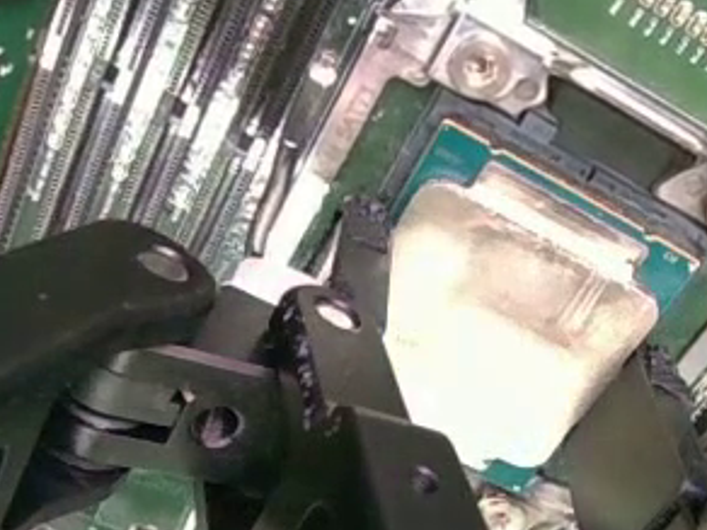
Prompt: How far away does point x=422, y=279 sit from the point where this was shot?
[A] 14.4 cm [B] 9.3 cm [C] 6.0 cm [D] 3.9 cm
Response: A

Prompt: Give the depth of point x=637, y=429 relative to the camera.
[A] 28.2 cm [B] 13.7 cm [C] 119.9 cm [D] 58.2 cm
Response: B

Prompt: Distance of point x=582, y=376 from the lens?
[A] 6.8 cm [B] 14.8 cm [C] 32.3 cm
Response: B

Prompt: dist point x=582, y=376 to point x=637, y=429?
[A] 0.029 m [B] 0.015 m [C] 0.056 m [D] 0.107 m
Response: B

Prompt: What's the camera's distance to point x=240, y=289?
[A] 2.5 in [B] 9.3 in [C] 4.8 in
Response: C

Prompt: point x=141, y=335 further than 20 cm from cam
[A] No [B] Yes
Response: A

